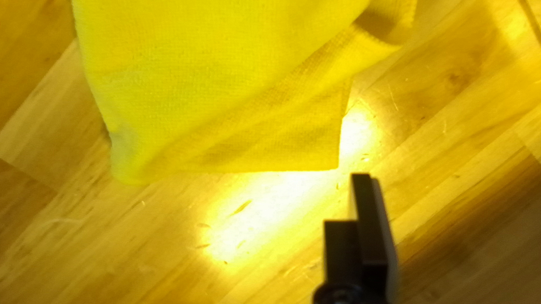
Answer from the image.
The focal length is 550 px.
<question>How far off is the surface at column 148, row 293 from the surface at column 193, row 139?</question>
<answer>16.4 cm</answer>
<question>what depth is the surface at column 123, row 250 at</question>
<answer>37.2 cm</answer>
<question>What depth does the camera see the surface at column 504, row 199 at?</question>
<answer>38.5 cm</answer>
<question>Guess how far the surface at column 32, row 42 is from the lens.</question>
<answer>30.0 cm</answer>
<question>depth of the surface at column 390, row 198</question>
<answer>37.4 cm</answer>
